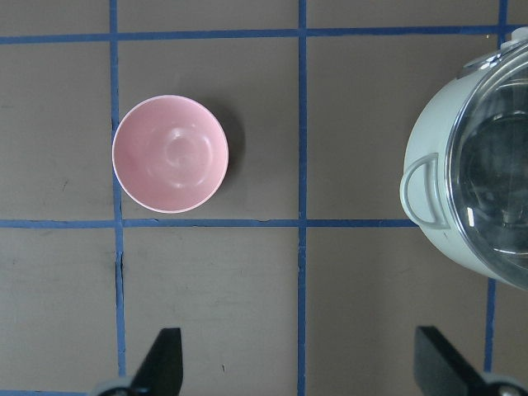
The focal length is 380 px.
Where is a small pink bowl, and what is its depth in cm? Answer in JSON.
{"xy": [169, 148], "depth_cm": 48.3}
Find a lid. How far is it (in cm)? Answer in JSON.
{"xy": [487, 164], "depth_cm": 44.0}
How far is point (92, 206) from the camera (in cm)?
50.1
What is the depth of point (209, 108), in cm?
48.6
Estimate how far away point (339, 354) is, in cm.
49.8
